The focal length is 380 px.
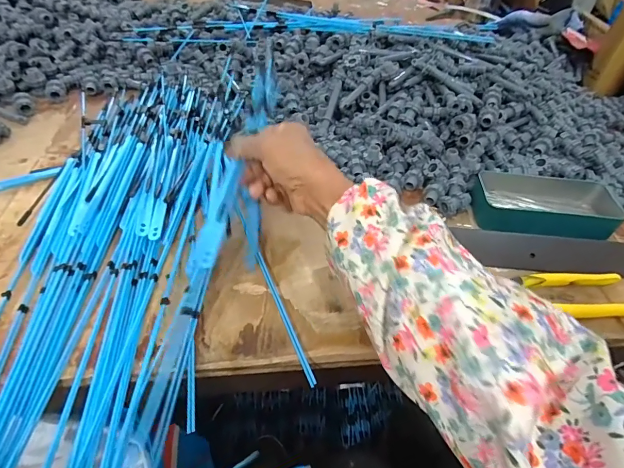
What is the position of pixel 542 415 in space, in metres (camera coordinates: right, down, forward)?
(0.127, 0.099, 0.210)

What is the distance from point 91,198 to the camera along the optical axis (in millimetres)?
400

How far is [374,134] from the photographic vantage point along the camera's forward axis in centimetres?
48.9

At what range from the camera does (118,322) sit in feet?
1.060

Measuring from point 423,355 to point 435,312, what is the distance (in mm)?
30

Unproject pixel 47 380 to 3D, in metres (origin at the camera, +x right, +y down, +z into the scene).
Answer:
(-0.192, 0.106, 0.291)

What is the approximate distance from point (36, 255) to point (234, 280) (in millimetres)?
182

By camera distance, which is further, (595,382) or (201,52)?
(201,52)

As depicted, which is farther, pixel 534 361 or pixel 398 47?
pixel 398 47

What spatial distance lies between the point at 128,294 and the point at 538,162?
48.0cm

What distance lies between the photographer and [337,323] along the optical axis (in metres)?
0.343

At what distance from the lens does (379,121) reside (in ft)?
1.601

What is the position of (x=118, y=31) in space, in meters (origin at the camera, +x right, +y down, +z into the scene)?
(-0.312, -0.328, 0.621)

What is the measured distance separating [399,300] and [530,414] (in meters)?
0.096

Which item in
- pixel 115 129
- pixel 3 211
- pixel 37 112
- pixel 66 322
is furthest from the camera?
pixel 37 112

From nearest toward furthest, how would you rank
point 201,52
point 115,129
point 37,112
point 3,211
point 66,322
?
1. point 66,322
2. point 3,211
3. point 115,129
4. point 37,112
5. point 201,52

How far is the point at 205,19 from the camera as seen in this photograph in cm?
64.8

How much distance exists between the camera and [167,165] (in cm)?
42.8

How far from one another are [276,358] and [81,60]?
0.573 m

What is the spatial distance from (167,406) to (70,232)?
0.189m

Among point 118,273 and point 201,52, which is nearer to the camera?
point 118,273

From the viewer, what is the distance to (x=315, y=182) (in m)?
0.317

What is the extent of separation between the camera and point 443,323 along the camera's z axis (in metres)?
0.239
